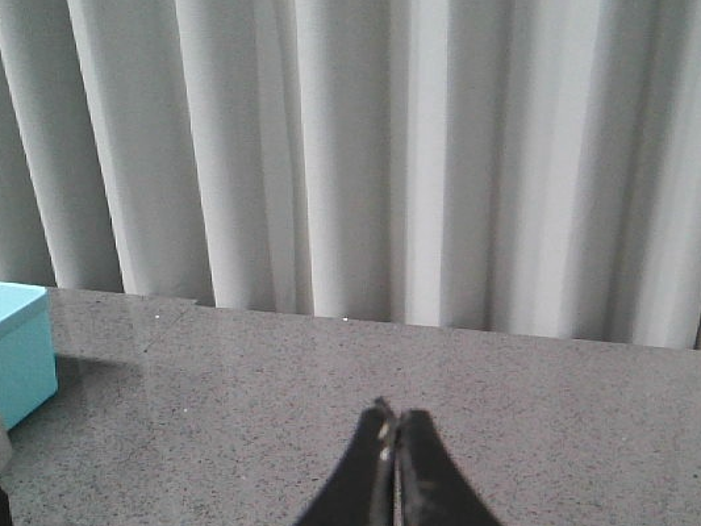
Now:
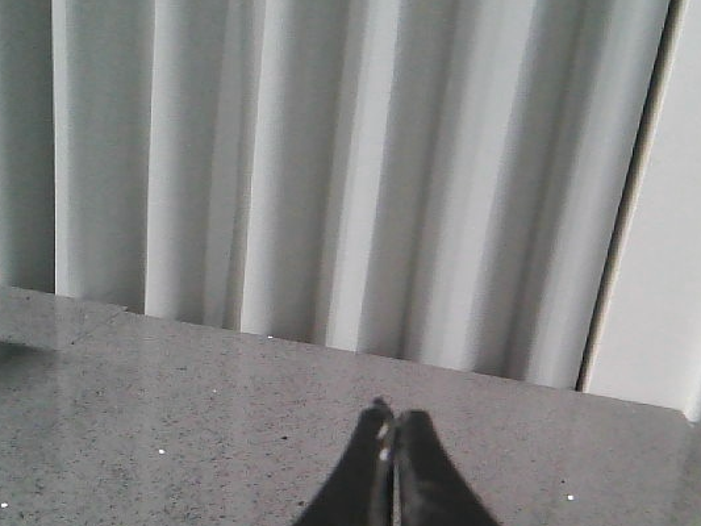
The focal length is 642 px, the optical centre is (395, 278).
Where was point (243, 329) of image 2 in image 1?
[318, 312]
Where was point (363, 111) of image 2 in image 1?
[418, 58]
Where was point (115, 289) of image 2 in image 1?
[182, 281]
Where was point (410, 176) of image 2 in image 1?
[481, 127]
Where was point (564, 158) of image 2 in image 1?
[666, 80]
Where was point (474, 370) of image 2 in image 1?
[573, 336]
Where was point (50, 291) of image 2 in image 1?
[118, 290]
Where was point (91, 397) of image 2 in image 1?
[167, 416]
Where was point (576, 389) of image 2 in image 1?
[696, 347]
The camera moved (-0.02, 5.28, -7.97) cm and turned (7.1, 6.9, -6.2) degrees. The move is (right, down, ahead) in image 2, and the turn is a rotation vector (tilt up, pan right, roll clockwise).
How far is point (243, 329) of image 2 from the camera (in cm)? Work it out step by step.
Match in image 1: (318, 312)
Lens distortion: small
With the camera's turn undone = (318, 312) rotated by (-7.1, -6.9, 6.2) degrees = (229, 381)
Shift in y = 381 − 329 = 52 px
Pixels from centre = 381 − 278 = 103 px
Depth = (focal length × move down − pixels from centre × move ahead) ÷ shift = (642 × 5.28 − 103 × (-7.97)) ÷ 52 = (3389.76 − (-820.91)) ÷ 52 = 4210.67 ÷ 52 = 81.0 cm
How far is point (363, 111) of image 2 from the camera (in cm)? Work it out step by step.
Match in image 1: (418, 58)
Lens distortion: small
With the camera's turn undone = (418, 58) rotated by (-7.1, -6.9, 6.2) degrees = (360, 143)
Shift in y = 143 − 111 = 32 px
Pixels from centre = 143 − 278 = -135 px
Depth = (focal length × move down − pixels from centre × move ahead) ÷ shift = (642 × 5.28 − (-135) × (-7.97)) ÷ 32 = (3389.76 − 1075.95) ÷ 32 = 2313.81 ÷ 32 = 72.3 cm
